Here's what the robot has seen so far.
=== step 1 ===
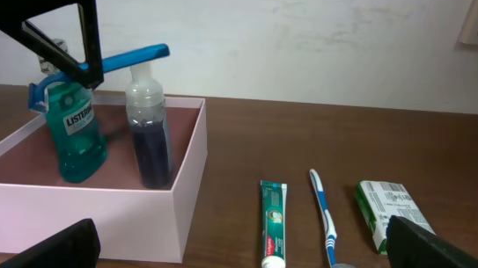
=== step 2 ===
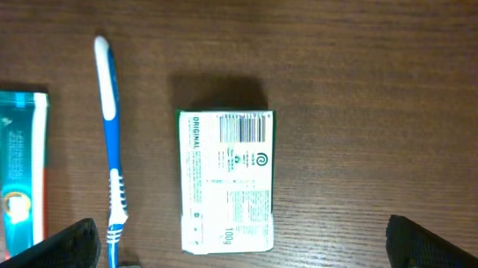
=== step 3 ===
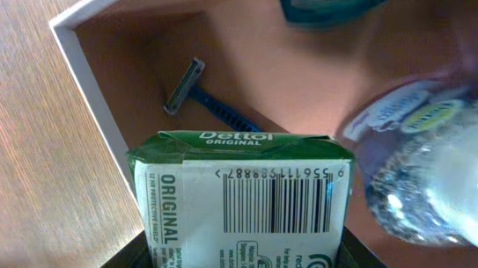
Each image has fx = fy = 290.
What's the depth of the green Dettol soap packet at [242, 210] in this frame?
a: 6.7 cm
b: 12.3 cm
a
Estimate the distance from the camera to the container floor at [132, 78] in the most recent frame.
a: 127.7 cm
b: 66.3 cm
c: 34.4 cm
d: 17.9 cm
d
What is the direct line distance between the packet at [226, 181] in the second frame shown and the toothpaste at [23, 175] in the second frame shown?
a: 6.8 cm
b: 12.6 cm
b
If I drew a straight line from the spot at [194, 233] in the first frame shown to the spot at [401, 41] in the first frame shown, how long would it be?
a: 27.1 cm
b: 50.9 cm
b
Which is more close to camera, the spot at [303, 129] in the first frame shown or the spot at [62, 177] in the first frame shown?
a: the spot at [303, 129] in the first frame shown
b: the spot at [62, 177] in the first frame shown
b
